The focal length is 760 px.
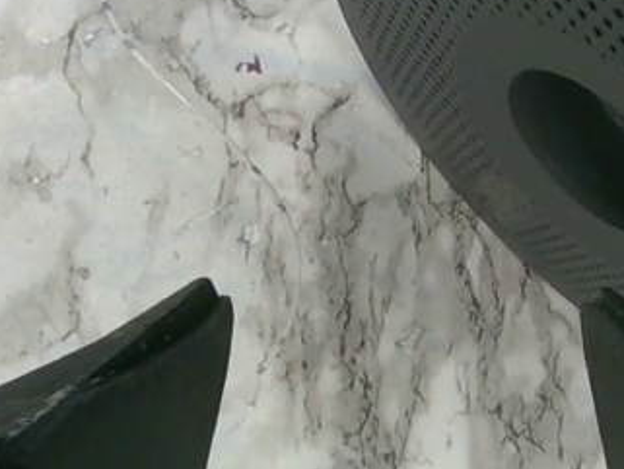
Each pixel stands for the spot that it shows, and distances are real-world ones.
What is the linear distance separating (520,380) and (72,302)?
0.531 ft

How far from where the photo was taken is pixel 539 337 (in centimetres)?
28.4

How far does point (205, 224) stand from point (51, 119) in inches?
2.49

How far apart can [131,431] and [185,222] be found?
173mm

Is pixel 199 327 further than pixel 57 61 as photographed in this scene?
No

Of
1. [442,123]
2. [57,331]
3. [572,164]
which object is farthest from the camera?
[57,331]

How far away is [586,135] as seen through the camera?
0.19m

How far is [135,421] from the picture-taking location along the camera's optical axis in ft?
0.36

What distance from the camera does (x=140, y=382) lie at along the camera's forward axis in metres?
0.11

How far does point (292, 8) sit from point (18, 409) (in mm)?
219

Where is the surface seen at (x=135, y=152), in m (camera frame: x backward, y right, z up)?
(-0.279, -0.061, 0.029)

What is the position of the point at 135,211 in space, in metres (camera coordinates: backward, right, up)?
(-0.277, -0.060, 0.008)

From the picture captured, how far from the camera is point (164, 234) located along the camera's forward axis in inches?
10.92

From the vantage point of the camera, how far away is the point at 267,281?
0.913 feet

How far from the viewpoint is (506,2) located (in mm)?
161

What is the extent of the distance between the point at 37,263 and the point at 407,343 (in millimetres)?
130

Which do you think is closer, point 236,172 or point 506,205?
point 506,205

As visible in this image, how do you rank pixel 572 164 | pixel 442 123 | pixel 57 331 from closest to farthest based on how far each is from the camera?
pixel 572 164, pixel 442 123, pixel 57 331

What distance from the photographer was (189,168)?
28.0 centimetres

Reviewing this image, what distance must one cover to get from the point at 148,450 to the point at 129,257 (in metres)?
0.17

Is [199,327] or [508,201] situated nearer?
[199,327]

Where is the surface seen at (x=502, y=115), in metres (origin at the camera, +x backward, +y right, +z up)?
(-0.199, 0.051, 0.032)

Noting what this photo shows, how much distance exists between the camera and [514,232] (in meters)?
0.26
